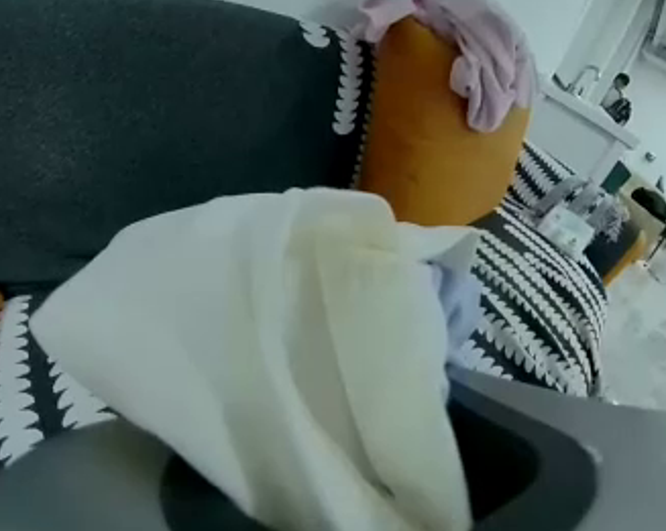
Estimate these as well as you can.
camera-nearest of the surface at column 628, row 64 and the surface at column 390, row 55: surface at column 390, row 55
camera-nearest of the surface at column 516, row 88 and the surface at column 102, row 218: surface at column 102, row 218
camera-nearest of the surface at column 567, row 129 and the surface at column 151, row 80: surface at column 151, row 80
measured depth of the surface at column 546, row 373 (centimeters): 34
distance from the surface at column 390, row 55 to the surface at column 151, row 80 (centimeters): 29
